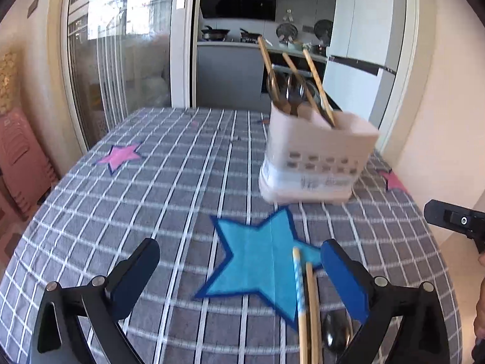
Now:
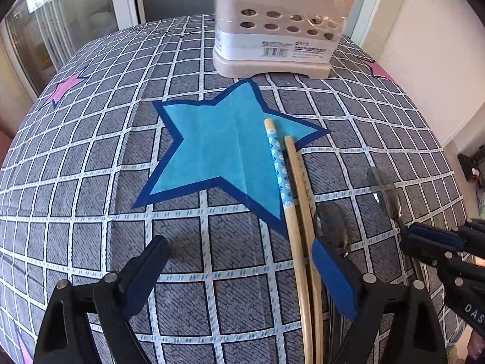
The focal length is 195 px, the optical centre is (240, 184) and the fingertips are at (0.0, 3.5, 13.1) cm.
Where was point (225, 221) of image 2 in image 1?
[258, 319]
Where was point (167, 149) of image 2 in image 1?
[221, 261]
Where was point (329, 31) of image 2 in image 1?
[354, 167]
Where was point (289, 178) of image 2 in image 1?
[305, 295]
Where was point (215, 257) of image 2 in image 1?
[248, 340]
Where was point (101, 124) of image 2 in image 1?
[163, 220]
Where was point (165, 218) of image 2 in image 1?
[217, 312]
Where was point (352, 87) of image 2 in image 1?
[366, 209]
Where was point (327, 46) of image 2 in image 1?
[350, 179]
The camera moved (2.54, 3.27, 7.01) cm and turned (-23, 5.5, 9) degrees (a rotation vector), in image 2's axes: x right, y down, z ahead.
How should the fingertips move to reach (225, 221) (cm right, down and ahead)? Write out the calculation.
In image 1: (258, 319)
Lens distortion: too large to triangulate
Depth by eye ≈ 12.6 cm
Right of the camera = (x − centre x) × depth / focal length = (225 − 240) × 12.6 / 195 = -1.0 cm
Down from the camera = (y − centre y) × depth / focal length = (221 − 184) × 12.6 / 195 = 2.4 cm
From the fingertips = (right, down, depth) − fingertips = (-1.0, 2.4, 12.6) − (0.0, 3.5, 13.1) = (-1.0, -1.1, -0.5) cm
Would closing now pinch that exact spot? maybe
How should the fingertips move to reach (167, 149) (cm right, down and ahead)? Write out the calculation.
In image 1: (221, 261)
Lens distortion: too large to triangulate
Depth by eye ≈ 15.0 cm
Right of the camera ≈ -5.9 cm
Down from the camera ≈ -2.9 cm
From the fingertips = (right, down, depth) − fingertips = (-5.9, -2.9, 15.0) − (0.0, 3.5, 13.1) = (-5.9, -6.4, 1.9) cm
Would closing now pinch that exact spot? no
